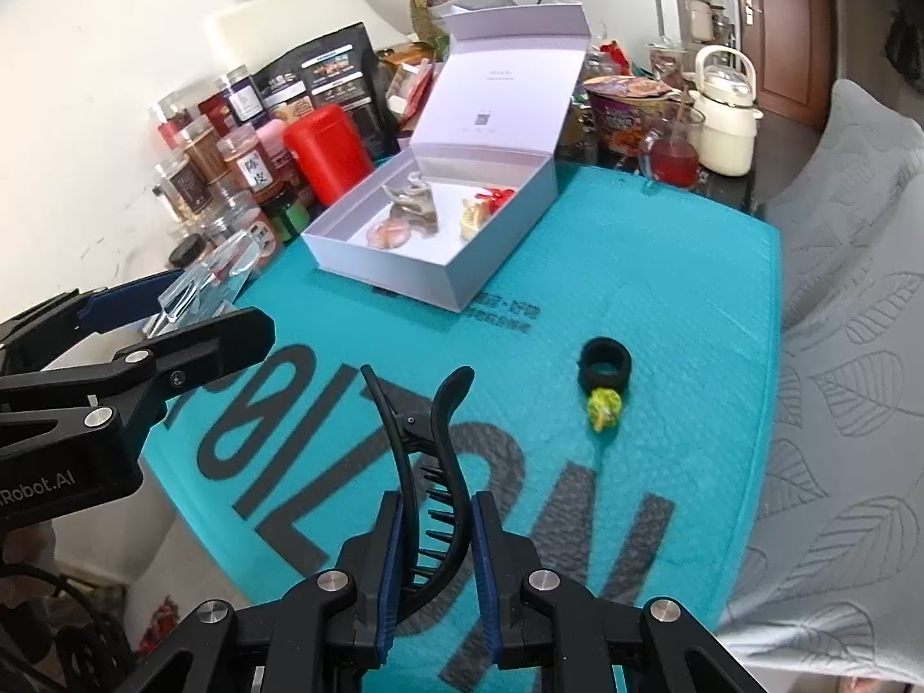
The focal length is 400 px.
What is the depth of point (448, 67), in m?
0.460
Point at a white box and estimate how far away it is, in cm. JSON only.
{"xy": [439, 239], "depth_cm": 44.0}
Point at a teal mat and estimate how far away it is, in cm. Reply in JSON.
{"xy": [673, 317], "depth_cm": 30.4}
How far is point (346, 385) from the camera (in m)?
0.363
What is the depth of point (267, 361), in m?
0.414
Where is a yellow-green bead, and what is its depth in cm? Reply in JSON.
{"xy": [604, 405], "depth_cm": 25.9}
